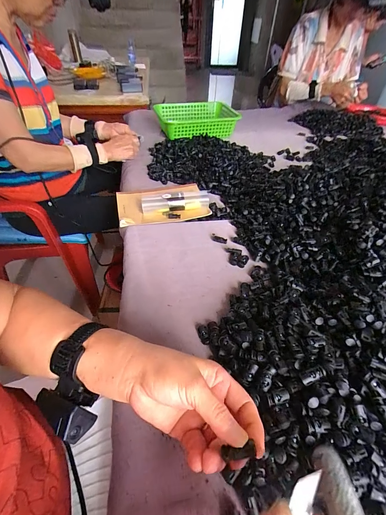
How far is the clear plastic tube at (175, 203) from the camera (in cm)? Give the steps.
Edges: (141, 206), (209, 197)
True span ≈ 16.0 cm
Span in the image = √((209 - 141)² + (206 - 197)²) = 69 px
Focal length ≈ 260 px
Depth = focal length × true span / span in the image = 260 × 16.0 / 69 = 60.3 cm
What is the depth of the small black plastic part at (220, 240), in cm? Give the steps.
Edges: (210, 237), (227, 242)
True span ≈ 3.5 cm
Span in the image = √((227 - 210)² + (242 - 237)²) = 18 px
Depth = focal length × true span / span in the image = 260 × 3.5 / 18 = 50.6 cm
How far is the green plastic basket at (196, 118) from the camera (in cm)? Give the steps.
Edges: (157, 118), (241, 117)
True span ≈ 32.8 cm
Span in the image = √((241 - 157)² + (118 - 117)²) = 84 px
Depth = focal length × true span / span in the image = 260 × 32.8 / 84 = 101.5 cm
